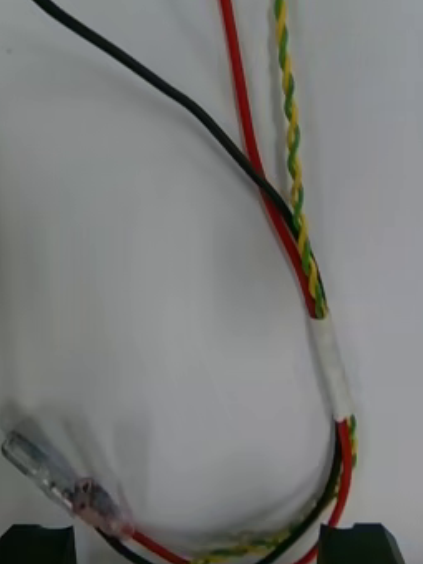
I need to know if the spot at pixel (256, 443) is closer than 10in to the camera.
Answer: Yes.
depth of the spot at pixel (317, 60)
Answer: 11.7cm.
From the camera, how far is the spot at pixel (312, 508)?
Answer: 15.2cm.
